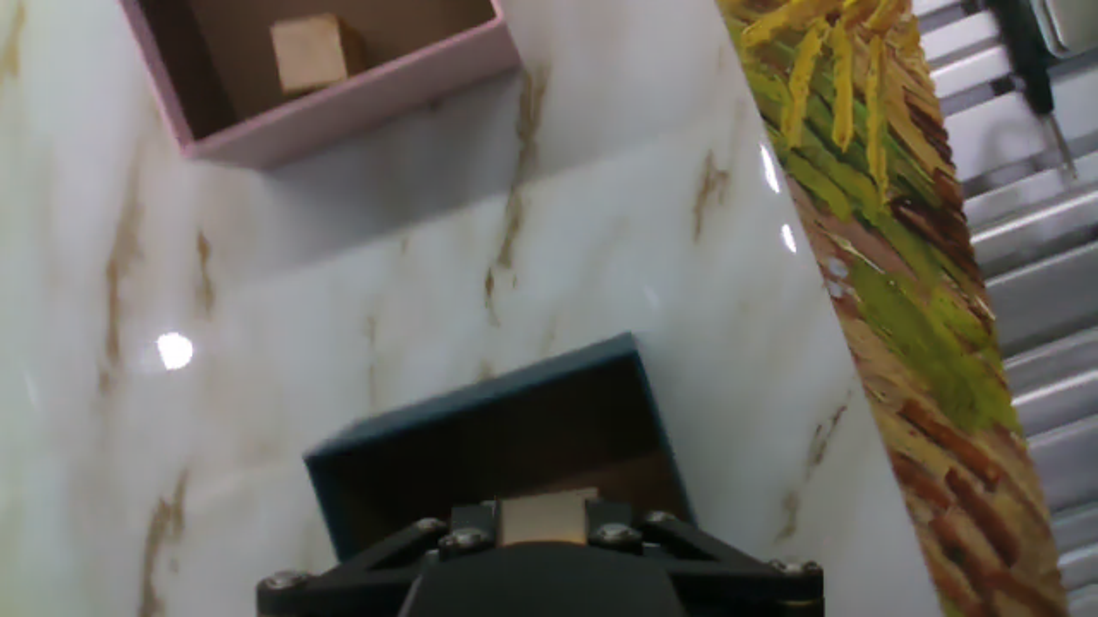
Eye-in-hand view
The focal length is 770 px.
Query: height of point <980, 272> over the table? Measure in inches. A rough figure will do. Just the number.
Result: 0
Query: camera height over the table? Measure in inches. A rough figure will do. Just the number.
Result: 15
